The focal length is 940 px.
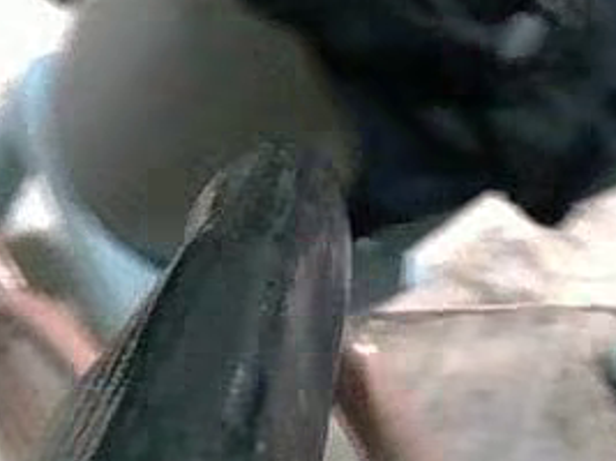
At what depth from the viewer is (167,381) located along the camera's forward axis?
6.5 centimetres

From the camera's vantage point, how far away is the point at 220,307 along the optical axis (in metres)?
0.07

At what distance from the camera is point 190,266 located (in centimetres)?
7.5

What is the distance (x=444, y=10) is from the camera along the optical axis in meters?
0.45

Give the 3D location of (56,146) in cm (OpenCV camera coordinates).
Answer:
(-18.6, -6.5, 73.1)

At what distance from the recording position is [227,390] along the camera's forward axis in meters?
0.06

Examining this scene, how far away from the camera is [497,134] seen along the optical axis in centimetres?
51.8

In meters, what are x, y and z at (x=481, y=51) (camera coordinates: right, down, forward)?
(0.092, -0.095, 0.481)

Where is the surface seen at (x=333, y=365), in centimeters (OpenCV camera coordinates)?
(0.3, 1.3, 9.3)

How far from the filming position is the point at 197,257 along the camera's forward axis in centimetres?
7.6

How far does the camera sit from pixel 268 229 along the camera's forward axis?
0.08 metres

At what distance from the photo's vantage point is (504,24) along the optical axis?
508 mm
